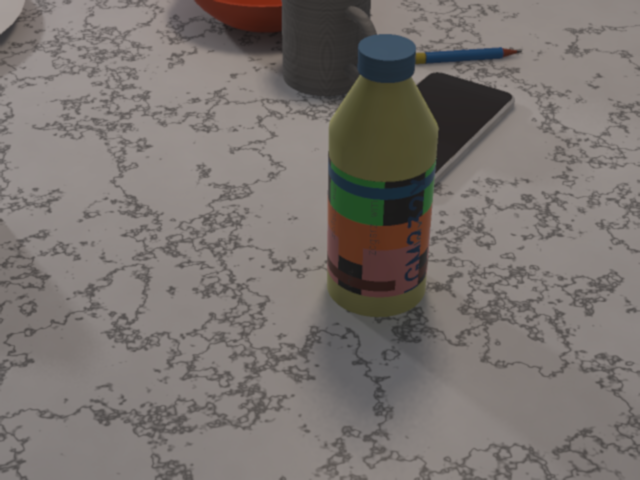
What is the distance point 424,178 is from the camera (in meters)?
0.61

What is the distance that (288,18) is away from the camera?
2.747 feet

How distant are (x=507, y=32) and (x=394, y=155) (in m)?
0.40

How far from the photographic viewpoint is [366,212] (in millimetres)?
609

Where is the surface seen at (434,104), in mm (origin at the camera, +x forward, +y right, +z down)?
(834, 85, -101)

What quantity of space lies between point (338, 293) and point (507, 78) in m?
0.31

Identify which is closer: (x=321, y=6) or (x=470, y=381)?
(x=470, y=381)

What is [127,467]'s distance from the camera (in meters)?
0.56

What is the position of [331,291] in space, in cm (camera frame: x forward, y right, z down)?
(66.3, 0.7, 3.0)

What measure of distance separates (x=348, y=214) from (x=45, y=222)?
22.2 cm

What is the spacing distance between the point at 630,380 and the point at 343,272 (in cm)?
16.9

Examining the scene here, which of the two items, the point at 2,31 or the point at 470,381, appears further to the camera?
the point at 2,31

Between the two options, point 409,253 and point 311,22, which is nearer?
point 409,253

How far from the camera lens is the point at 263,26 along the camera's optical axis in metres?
0.92

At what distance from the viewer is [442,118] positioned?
81.7 cm

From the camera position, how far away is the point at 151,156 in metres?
0.79

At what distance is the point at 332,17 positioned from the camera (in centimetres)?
82.0
